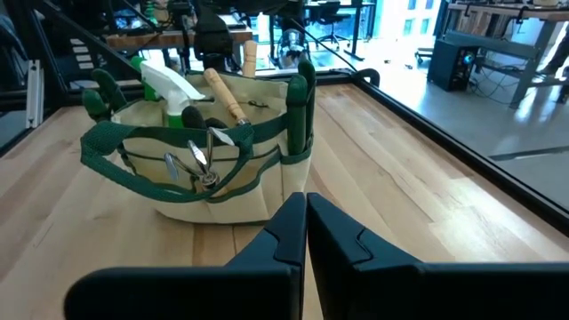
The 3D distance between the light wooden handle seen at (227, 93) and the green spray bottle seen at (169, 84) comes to 65 mm.
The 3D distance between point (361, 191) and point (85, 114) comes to 606 mm.
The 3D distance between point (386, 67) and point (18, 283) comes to 4219 mm.
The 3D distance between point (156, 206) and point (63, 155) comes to 268 mm.
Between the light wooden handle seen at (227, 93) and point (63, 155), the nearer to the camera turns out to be the light wooden handle seen at (227, 93).
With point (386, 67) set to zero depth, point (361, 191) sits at -3520 mm.
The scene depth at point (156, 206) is 337 mm.
